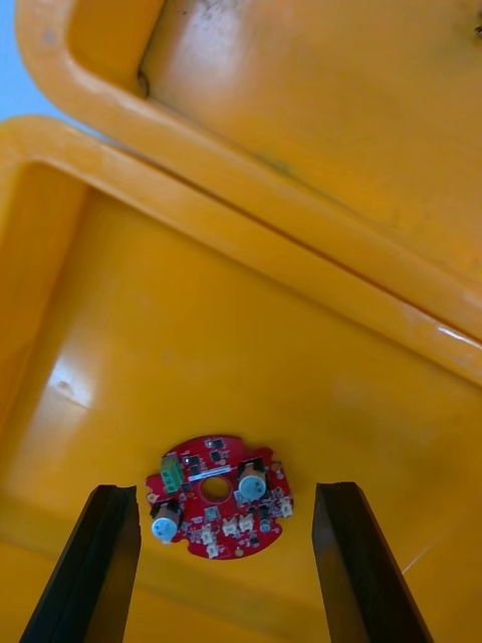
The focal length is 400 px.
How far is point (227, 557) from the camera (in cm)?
26.1
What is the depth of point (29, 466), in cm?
25.8
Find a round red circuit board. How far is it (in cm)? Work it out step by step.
Location: (231, 525)
Endpoints: (178, 510), (286, 478)
Span in pixels = √((286 - 178)² + (510 - 478)²) = 113 px
Real span ≈ 7.3 cm
Distance from the camera = focal length × real span / span in pixels = 400 × 7.3 / 113 = 25.8 cm
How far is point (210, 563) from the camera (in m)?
0.285
